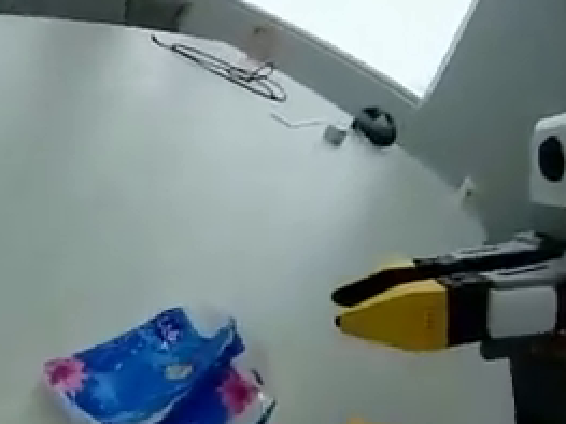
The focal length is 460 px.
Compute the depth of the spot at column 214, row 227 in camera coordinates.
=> about 47.3 cm
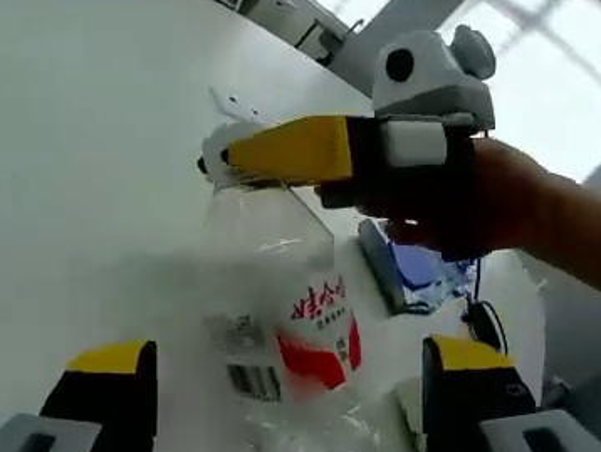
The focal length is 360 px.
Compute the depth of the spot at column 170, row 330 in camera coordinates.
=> about 17.2 cm
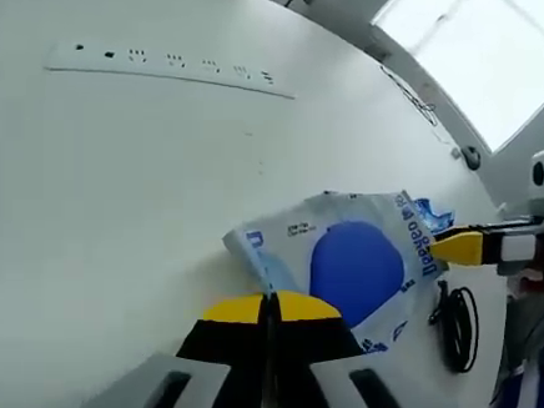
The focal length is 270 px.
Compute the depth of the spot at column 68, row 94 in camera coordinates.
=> about 13.9 cm
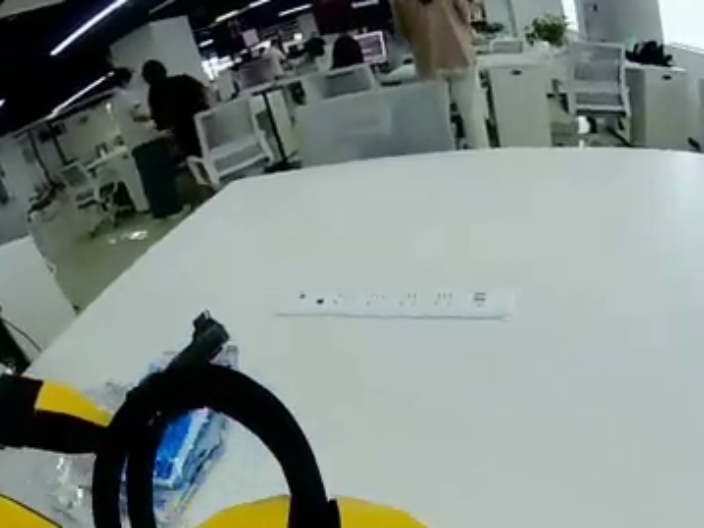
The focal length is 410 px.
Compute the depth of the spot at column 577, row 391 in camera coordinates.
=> about 31.9 cm
